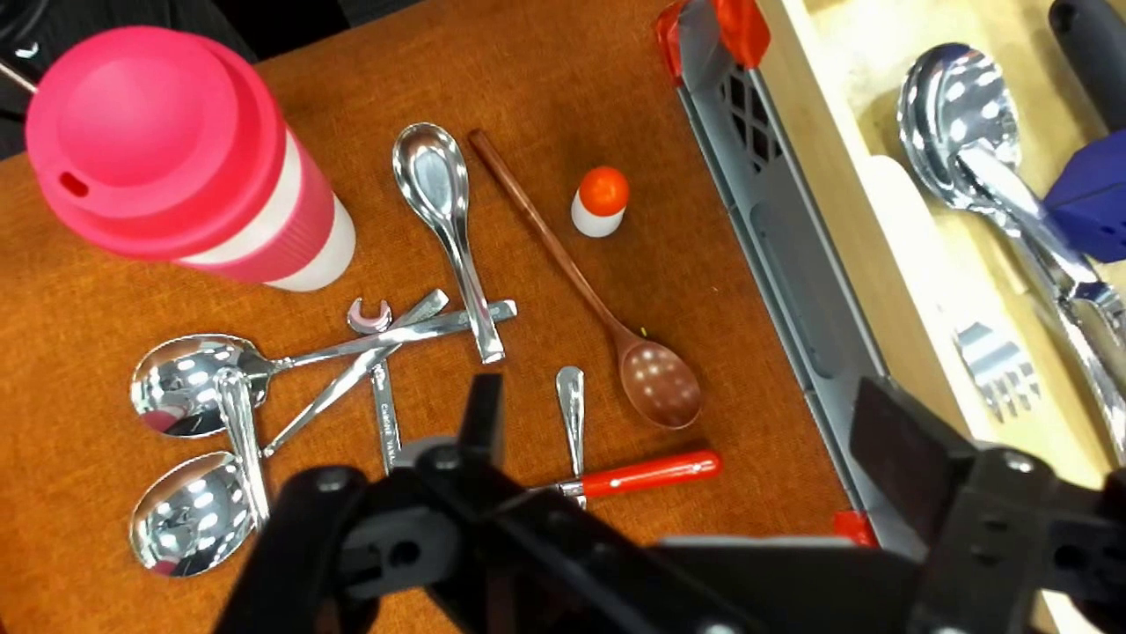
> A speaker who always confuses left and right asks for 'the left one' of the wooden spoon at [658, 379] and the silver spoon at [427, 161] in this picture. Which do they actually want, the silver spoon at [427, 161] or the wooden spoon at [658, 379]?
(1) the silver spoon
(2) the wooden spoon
2
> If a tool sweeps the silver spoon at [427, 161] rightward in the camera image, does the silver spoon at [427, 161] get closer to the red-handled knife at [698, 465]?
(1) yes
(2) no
1
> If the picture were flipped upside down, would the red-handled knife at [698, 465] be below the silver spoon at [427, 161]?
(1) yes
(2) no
2
